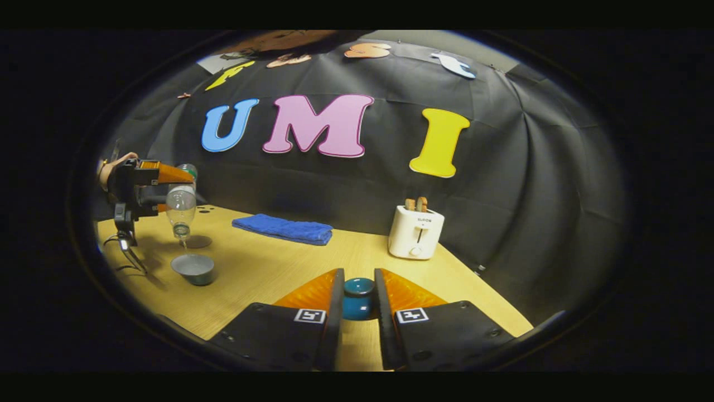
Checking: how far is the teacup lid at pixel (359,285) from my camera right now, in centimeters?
12.3 cm
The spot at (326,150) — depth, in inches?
23.1 in
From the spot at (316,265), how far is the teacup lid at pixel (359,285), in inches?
11.1 in
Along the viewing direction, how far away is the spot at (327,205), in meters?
0.648 m
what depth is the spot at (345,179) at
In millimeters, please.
613 mm
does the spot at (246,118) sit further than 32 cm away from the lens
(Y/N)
Y
